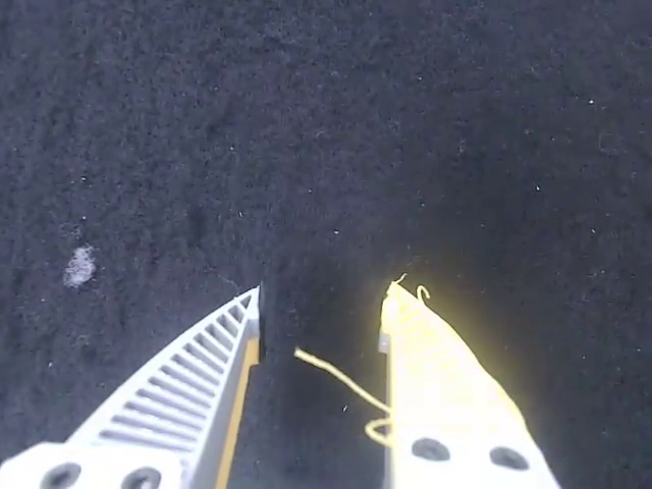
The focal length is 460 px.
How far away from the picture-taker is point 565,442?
0.533 feet

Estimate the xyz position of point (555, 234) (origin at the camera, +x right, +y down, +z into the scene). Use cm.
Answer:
(9.2, -0.1, 17.7)

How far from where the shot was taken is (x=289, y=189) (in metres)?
0.17

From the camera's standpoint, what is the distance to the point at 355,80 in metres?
0.18

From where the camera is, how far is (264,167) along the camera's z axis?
0.17 meters

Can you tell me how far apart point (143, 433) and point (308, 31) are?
15.6 centimetres

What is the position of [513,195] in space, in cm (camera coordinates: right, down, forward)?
(7.7, -1.6, 17.9)

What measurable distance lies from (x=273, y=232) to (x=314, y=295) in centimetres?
2.7

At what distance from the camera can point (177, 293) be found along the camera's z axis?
15.7 centimetres

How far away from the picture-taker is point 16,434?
0.14 m

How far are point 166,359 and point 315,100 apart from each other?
0.11 meters

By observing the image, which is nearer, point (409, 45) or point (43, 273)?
point (43, 273)

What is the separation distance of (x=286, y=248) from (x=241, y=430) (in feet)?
0.20

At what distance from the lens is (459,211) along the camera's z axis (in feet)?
0.57

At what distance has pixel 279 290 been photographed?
161 mm

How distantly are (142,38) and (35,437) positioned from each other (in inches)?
5.57

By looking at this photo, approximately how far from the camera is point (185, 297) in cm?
15.7

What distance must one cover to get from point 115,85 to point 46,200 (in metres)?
0.05

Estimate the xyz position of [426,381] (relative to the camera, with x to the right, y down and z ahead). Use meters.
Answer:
(0.023, 0.029, 0.095)
